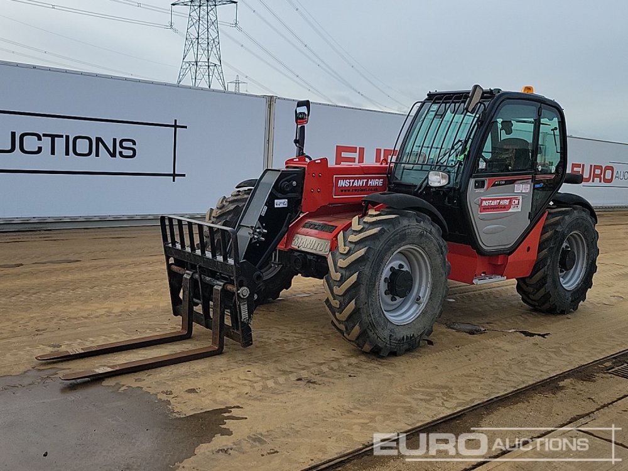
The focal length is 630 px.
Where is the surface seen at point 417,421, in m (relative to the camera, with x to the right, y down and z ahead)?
(0.68, 1.22, 4.11)

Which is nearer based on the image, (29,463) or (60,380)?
(29,463)

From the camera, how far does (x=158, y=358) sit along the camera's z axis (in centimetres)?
485

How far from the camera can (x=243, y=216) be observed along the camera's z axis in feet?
18.5

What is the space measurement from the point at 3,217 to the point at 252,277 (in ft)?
24.9

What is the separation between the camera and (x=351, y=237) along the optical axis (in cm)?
506

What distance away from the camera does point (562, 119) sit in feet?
22.2

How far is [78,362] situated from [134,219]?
310 inches

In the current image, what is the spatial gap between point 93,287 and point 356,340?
364 cm

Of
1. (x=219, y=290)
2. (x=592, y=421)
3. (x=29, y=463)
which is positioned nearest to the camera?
(x=29, y=463)

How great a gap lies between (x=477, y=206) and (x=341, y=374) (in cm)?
219

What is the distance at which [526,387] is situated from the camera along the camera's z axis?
4.81 m

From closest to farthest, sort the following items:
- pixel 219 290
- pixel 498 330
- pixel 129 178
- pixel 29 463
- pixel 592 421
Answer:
pixel 29 463 → pixel 592 421 → pixel 219 290 → pixel 498 330 → pixel 129 178

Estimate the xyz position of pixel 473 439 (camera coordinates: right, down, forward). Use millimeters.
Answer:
(995, 1272, 3908)

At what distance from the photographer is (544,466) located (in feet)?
11.9

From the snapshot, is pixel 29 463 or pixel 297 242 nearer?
pixel 29 463

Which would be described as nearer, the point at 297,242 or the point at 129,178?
the point at 297,242

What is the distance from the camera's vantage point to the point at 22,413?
3.93 metres

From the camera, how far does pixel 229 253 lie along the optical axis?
5.32 m

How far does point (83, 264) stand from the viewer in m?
8.62

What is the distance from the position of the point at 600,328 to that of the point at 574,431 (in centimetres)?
282

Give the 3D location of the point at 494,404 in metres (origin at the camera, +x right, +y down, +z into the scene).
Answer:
(1.29, 1.21, 4.48)

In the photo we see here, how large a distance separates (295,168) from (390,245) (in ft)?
4.21
